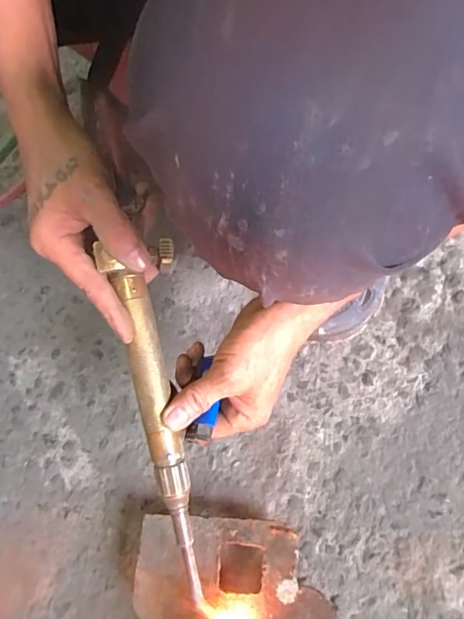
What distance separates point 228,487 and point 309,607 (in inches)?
5.06

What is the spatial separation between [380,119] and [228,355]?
0.782 ft

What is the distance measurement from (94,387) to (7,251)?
0.25 m

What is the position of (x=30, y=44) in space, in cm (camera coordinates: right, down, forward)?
(-13.9, -18.2, 32.1)

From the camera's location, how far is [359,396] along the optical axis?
0.47 m

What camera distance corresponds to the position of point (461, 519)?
1.347 ft

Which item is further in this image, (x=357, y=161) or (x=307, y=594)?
(x=307, y=594)

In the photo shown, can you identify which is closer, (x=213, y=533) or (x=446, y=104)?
(x=446, y=104)

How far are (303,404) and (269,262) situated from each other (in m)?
0.35

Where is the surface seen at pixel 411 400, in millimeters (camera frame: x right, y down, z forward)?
(185, 94, 458)

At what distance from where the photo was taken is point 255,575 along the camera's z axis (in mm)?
410

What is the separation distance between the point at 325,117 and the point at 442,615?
44.9cm

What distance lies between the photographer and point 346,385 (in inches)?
18.67

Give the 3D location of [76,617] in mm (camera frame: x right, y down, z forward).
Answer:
(-156, 310, 435)

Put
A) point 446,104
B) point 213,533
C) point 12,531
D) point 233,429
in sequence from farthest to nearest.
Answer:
point 12,531
point 213,533
point 233,429
point 446,104

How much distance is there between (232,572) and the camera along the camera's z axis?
1.352 ft

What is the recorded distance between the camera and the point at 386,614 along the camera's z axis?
0.39 meters

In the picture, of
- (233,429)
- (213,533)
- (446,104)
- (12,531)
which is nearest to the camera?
(446,104)

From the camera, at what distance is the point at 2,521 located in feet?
1.55

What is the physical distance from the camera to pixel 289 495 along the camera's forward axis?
0.44m

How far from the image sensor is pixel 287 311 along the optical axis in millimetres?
340

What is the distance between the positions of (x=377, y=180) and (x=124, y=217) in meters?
0.22

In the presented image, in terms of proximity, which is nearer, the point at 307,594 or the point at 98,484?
the point at 307,594
